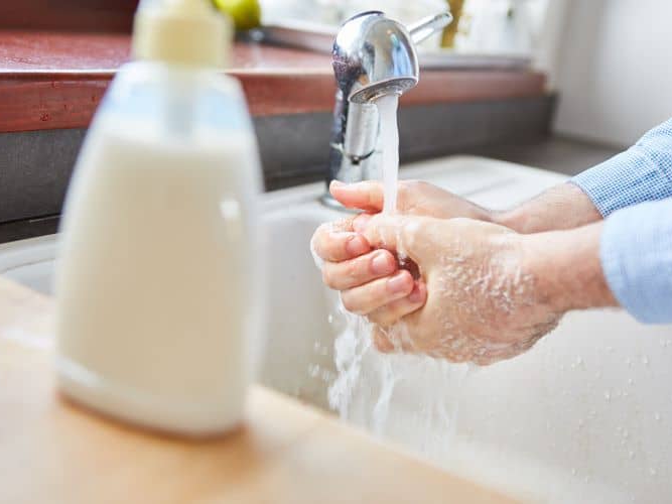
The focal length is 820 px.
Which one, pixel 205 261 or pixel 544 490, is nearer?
pixel 205 261

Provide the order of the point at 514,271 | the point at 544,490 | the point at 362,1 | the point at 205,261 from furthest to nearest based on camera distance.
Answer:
1. the point at 362,1
2. the point at 544,490
3. the point at 514,271
4. the point at 205,261

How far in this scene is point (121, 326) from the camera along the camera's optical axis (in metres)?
0.31

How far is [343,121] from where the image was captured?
85cm

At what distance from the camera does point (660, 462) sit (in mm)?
747

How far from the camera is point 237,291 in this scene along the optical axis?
0.32 metres

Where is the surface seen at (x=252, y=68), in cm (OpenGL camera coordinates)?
(-9, 21, -92)

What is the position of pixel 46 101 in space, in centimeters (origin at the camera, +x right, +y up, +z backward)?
(-24, 12, -68)

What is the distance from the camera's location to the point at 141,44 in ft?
1.02

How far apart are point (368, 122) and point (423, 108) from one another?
38 cm

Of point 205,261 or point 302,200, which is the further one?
point 302,200

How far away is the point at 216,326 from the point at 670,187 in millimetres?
640

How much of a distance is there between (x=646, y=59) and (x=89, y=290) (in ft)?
4.74

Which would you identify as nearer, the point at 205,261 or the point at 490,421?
the point at 205,261

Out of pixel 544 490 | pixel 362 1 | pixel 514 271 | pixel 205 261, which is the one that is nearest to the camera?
pixel 205 261

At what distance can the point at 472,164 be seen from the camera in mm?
1193

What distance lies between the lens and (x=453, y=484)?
1.07 feet

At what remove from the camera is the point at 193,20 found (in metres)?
0.30

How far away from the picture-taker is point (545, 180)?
112 cm

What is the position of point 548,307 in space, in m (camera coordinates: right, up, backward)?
(0.14, -0.04, -0.55)

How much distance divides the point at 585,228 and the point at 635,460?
33cm

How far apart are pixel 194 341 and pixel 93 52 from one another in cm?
66

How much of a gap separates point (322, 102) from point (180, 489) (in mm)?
743
